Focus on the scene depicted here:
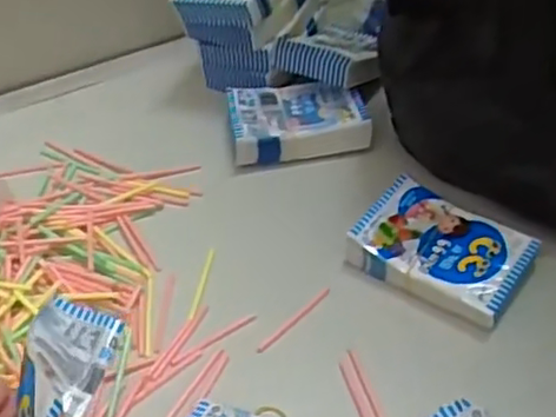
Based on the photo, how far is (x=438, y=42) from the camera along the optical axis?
0.475 metres

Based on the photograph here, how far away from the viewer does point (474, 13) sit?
45.4cm

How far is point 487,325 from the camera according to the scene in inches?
18.48

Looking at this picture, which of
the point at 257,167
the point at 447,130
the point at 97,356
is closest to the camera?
the point at 97,356

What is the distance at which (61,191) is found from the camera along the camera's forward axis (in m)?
0.575

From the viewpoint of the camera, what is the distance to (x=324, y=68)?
2.021ft

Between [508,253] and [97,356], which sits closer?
[97,356]

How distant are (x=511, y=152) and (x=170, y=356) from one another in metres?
0.253

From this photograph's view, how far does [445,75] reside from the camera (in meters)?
0.489

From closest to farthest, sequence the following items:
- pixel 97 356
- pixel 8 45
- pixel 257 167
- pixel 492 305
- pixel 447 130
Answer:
1. pixel 97 356
2. pixel 492 305
3. pixel 447 130
4. pixel 257 167
5. pixel 8 45

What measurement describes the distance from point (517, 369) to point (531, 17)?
22.9cm

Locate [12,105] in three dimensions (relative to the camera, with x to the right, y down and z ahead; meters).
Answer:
(-0.240, -0.093, 0.669)

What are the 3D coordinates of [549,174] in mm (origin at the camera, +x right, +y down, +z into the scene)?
(170, -21, 482)

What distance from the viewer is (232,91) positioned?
2.008 feet

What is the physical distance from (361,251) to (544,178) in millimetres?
125

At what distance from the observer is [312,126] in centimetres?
58.3

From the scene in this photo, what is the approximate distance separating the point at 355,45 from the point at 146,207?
236mm

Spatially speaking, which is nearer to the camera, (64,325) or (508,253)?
(64,325)

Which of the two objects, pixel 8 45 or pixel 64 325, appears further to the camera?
pixel 8 45

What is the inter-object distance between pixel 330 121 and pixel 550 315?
0.212 metres

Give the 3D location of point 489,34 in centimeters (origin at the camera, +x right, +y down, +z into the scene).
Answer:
(12.7, -10.4, 45.9)

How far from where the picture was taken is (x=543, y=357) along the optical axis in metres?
0.492
